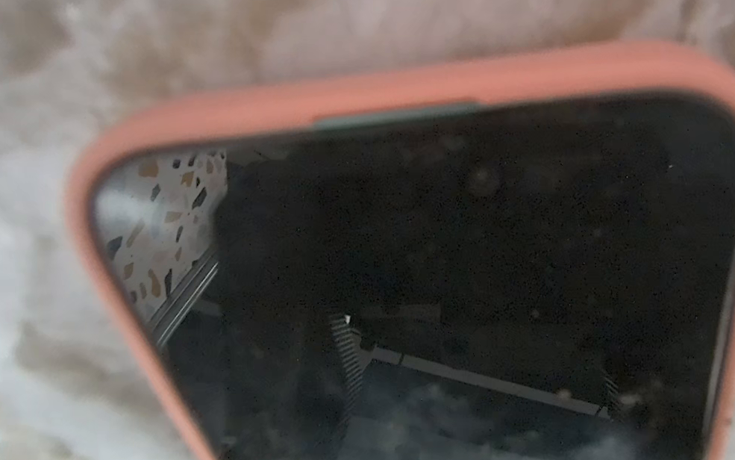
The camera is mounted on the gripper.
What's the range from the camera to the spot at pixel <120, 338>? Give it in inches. 3 in
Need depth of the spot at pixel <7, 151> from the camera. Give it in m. 0.07 m
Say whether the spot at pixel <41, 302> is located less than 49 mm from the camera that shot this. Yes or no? No
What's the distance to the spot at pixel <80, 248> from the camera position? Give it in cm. 7 cm
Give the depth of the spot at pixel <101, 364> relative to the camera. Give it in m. 0.08 m
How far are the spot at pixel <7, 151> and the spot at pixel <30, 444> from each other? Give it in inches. 2 in
